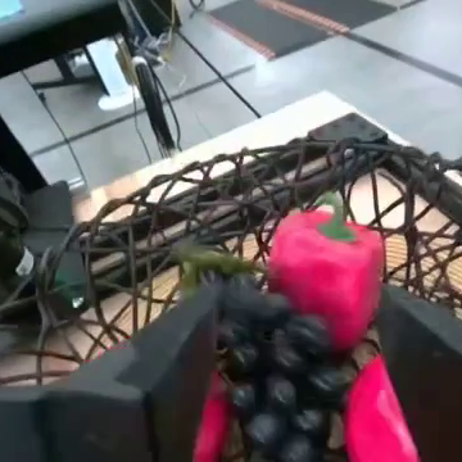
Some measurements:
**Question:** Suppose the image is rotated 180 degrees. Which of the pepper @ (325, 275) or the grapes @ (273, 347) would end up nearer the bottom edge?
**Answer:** the pepper

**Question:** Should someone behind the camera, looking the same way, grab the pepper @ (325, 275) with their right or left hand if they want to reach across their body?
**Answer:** left

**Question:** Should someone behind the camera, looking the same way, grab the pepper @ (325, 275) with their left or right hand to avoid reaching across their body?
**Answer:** right

